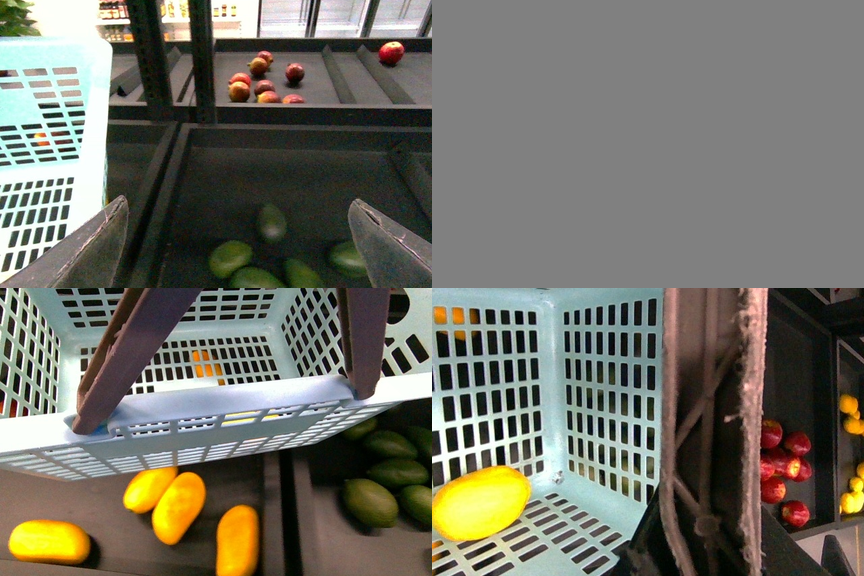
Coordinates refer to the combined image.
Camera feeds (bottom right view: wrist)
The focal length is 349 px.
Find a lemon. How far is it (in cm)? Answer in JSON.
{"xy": [480, 504], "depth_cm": 28.7}
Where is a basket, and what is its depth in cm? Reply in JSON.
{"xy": [602, 399], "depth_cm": 32.7}
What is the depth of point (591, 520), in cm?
32.5
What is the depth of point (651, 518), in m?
0.08
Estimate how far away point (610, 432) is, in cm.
32.8
